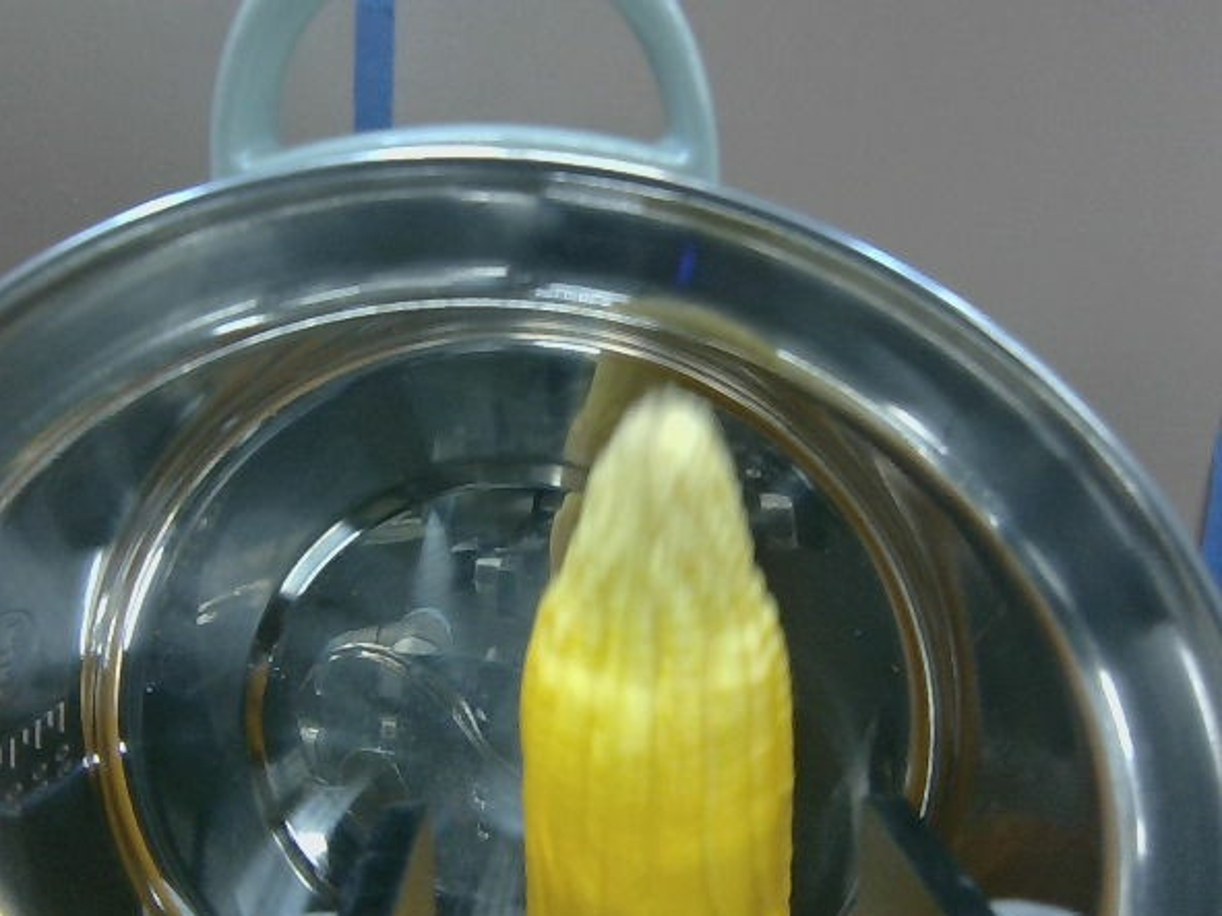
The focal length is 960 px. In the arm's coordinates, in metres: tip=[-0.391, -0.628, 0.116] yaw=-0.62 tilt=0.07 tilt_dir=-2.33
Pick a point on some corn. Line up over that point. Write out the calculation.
Corn: pixel (654, 708)
Where the gripper would land: (637, 825)
Gap right in the picture ~ 0.002 m
Gap up in the picture ~ 0.023 m
Picture right, in the arm's axes = (cos(yaw), sin(yaw)) = (cos(-0.62), sin(-0.62)) = (0.814, -0.581)
Picture up, in the arm's axes = (-sin(yaw), cos(yaw)) = (0.581, 0.814)
Move = gap right * picture right + gap up * picture up = 0.002 * (0.814, -0.581) + 0.023 * (0.581, 0.814) = (0.015, 0.018) m
Target = tip + move = (-0.391, -0.628) + (0.015, 0.018) = (-0.376, -0.610) m
Distance to move = sqrt(0.015**2 + 0.018**2) = 0.023 m
Lined up to begin with (within 0.02 m)? 0.023 >= 0.02, so no
